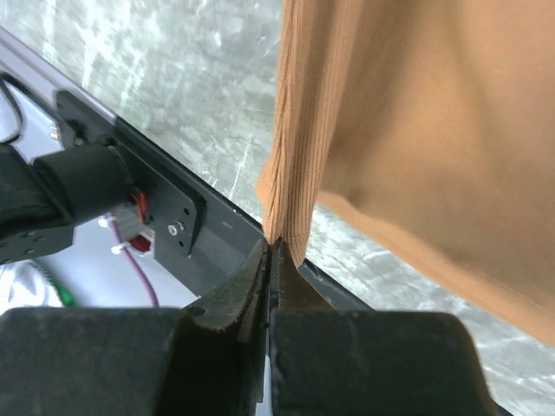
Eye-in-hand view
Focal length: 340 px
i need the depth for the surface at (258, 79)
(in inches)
Approx. 7.8 inches

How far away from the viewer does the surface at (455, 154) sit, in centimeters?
Approx. 15.0 centimeters

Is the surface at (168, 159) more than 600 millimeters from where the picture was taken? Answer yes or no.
No

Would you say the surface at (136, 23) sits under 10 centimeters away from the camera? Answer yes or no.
No

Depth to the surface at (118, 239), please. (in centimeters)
Approx. 37.9 centimeters

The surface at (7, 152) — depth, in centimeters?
Approx. 24.3 centimeters

